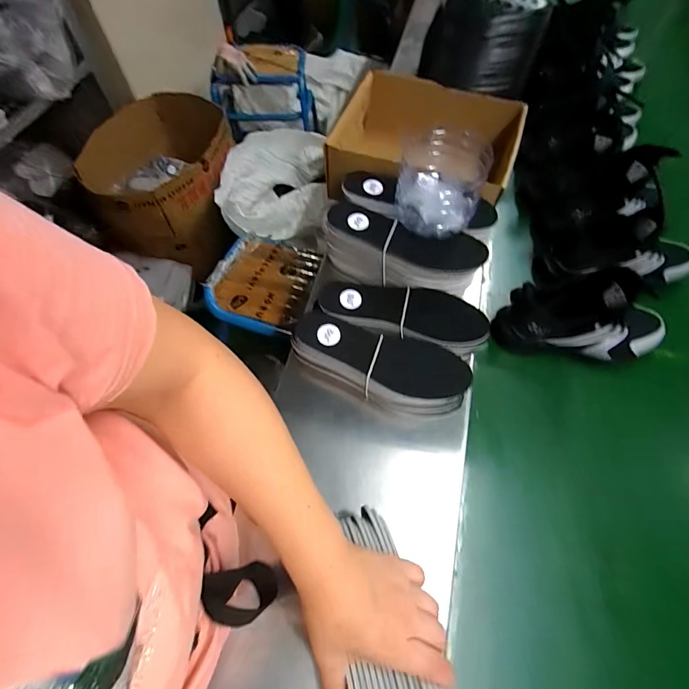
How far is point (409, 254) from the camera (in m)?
0.50
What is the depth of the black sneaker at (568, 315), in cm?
50.4
